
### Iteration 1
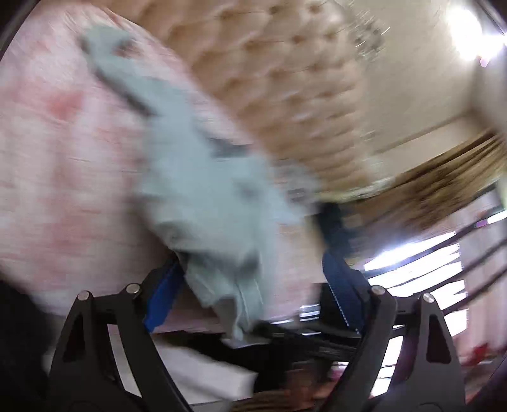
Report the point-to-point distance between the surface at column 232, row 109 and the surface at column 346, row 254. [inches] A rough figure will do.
That's roughly 37 inches.
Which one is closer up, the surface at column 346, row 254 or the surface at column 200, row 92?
The surface at column 200, row 92, it seems.
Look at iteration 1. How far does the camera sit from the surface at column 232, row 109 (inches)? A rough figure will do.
Estimated at 24 inches.
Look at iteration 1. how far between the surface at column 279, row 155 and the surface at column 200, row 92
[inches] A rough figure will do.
The distance is about 18 inches.

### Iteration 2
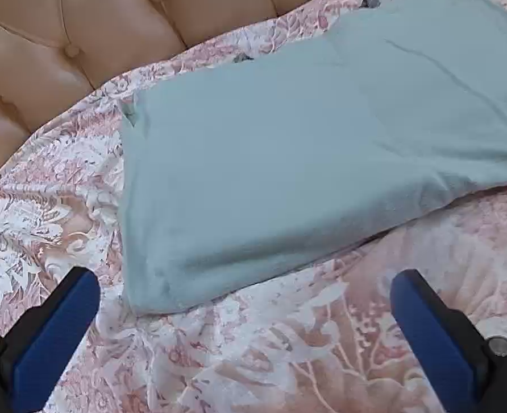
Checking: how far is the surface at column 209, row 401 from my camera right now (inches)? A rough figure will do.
Roughly 7 inches from the viewpoint.
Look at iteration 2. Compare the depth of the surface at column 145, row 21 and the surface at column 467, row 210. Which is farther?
the surface at column 145, row 21
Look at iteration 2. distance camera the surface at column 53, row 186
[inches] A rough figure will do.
Depth: 11 inches.
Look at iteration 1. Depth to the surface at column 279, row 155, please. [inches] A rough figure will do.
It's about 34 inches away.
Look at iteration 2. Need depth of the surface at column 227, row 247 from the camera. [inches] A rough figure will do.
Looks like 8 inches.
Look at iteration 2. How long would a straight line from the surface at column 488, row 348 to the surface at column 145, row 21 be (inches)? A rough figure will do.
Around 17 inches.
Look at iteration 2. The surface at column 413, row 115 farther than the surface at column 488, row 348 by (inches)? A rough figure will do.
That's about 7 inches.
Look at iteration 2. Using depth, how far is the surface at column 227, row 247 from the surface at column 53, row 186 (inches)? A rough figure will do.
About 7 inches apart.
